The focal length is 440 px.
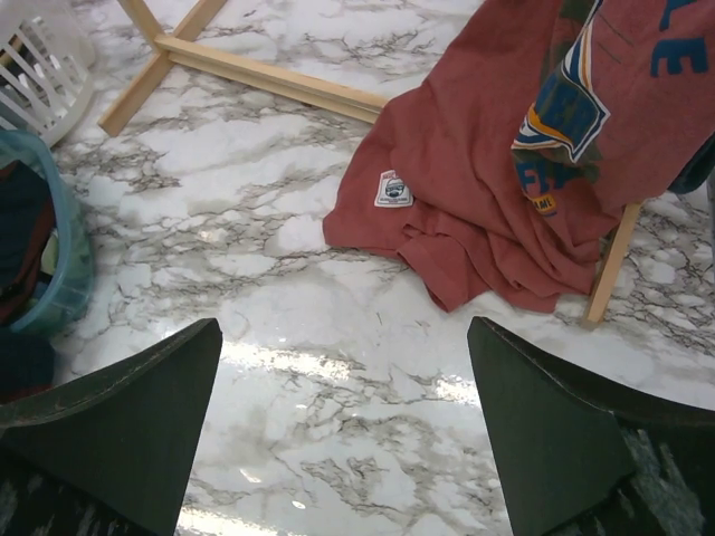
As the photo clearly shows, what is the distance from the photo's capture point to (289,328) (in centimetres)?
42.9

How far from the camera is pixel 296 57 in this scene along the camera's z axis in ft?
1.860

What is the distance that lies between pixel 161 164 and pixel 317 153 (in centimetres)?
19.6

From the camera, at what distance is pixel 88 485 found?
3.07 inches

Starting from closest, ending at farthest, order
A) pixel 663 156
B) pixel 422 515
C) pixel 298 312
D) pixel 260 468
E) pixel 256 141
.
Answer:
pixel 663 156, pixel 422 515, pixel 260 468, pixel 298 312, pixel 256 141

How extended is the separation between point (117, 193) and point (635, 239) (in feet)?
1.863

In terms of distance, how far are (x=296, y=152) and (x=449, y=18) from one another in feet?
0.874

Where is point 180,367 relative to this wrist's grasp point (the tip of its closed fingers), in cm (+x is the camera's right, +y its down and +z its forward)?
(-4.2, 0.7, -3.2)

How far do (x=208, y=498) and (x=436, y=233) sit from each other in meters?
0.314

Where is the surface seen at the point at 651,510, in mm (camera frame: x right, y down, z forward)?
(41, 34, 61)

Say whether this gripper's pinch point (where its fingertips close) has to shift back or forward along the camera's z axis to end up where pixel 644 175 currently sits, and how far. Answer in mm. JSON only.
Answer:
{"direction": "forward", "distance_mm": 107}

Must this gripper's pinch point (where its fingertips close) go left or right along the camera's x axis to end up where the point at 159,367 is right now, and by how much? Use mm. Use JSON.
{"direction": "left", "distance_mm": 42}

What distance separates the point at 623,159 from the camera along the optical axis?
0.841 ft

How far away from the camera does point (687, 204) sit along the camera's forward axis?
41.5 cm

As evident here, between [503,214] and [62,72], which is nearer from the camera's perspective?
[503,214]

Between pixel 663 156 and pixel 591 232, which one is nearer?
pixel 663 156

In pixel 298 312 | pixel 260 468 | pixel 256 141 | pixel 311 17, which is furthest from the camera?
pixel 311 17

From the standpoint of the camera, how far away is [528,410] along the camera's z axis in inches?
3.83

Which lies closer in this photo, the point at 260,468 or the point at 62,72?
the point at 260,468

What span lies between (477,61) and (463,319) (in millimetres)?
244

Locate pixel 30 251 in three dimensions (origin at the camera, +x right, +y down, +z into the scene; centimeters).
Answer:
(-34.4, -1.9, 45.2)

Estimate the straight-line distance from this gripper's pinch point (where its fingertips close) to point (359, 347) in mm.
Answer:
268

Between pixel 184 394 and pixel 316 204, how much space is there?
0.373 m

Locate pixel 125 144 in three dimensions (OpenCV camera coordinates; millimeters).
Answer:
(-299, -160, 554)

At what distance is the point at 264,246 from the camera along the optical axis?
46.7 cm

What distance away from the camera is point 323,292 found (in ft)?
1.437

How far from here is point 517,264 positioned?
0.394 m
